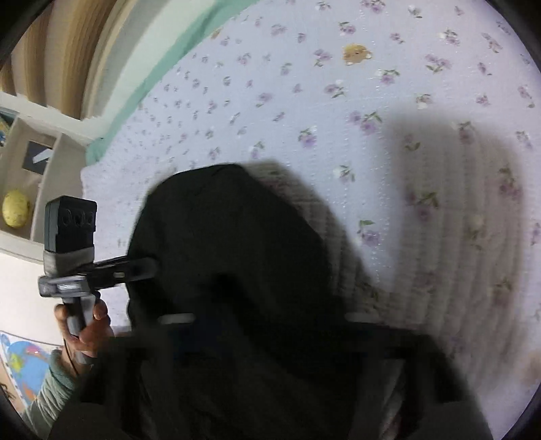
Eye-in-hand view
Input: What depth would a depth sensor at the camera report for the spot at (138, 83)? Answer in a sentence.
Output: I'd say 29.7 centimeters.
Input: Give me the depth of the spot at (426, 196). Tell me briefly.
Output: Estimated at 8.0 centimeters.
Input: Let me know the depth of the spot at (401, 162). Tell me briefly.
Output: 8.7 centimeters.
